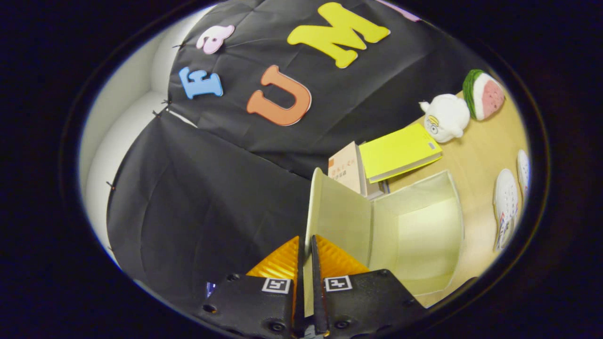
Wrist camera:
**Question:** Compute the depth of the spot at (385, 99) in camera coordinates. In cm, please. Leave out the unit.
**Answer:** 54.1

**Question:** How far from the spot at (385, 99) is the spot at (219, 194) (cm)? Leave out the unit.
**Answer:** 106.6

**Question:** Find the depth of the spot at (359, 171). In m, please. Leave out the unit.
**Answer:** 0.522

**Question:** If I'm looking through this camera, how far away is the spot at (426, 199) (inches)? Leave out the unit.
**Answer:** 11.2

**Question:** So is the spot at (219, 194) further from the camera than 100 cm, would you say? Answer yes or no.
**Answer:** no

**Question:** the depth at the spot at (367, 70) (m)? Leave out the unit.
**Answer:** 0.459

